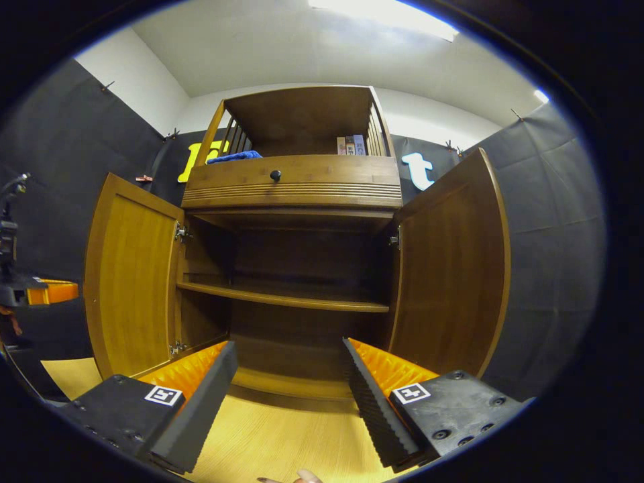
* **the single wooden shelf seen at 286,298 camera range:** 0.475m
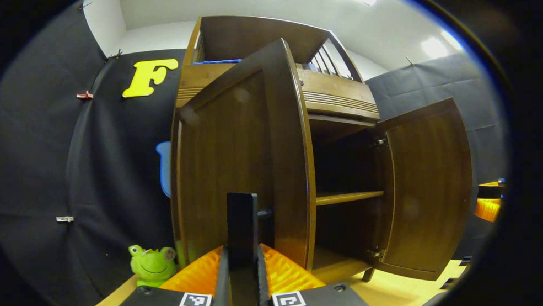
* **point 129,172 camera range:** 0.611m
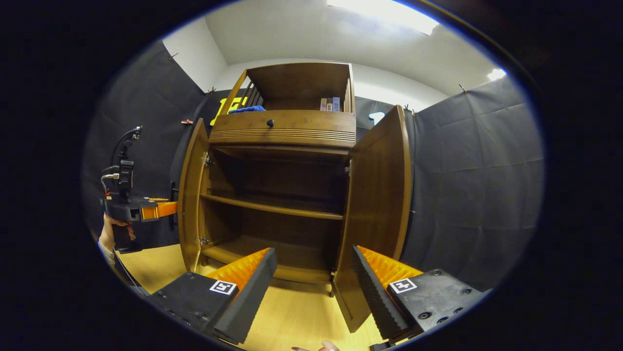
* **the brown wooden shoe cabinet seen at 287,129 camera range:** 0.502m
